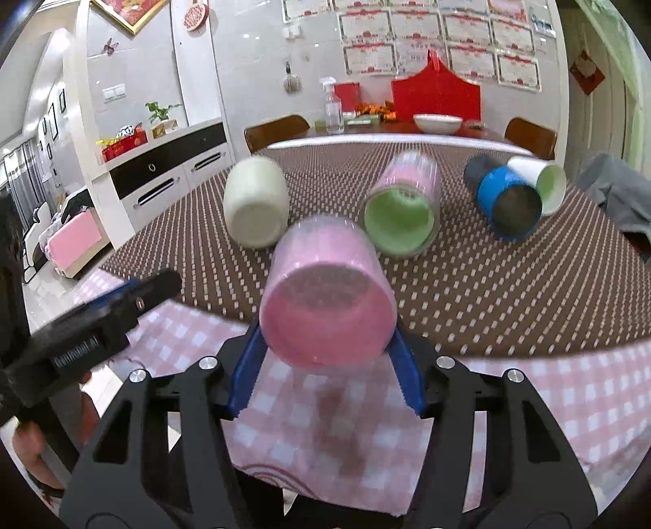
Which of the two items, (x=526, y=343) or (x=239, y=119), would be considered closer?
(x=526, y=343)

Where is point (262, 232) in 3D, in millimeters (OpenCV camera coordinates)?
(-63, -21, 245)

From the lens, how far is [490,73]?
2.717 feet

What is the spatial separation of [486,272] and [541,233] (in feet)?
0.411

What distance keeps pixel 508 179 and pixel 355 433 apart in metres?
0.252

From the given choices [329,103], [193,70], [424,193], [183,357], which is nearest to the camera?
[183,357]

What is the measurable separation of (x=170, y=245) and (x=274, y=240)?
0.543 ft

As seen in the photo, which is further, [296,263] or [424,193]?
[424,193]

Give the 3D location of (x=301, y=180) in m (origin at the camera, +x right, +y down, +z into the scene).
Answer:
(-0.042, -0.122, 0.415)

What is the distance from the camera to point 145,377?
2.38 inches

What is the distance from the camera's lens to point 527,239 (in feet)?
0.699

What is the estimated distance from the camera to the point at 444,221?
261 mm

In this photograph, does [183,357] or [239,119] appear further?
[239,119]

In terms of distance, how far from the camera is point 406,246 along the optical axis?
0.714ft

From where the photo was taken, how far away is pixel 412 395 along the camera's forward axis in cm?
7.0

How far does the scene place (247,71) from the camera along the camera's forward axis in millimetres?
1182

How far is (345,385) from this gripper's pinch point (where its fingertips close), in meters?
0.042

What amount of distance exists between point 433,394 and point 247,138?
939 millimetres

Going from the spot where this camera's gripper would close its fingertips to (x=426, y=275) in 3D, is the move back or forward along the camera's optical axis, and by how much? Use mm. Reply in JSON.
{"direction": "forward", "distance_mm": 68}

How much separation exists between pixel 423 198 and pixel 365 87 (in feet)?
4.055

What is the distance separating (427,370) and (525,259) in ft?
0.654

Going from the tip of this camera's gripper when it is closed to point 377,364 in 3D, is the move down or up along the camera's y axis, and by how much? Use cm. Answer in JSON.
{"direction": "down", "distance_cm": 3.1}

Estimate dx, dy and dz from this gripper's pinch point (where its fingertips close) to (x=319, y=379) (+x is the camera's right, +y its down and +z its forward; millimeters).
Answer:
(-5, 39, 8)

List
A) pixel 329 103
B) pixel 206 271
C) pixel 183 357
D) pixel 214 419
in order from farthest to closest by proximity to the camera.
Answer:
pixel 329 103 > pixel 206 271 > pixel 183 357 > pixel 214 419

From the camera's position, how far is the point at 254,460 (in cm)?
9.5

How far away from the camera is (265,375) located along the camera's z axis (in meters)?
0.142

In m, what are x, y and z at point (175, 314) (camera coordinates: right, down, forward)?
(-0.135, 0.055, 0.193)
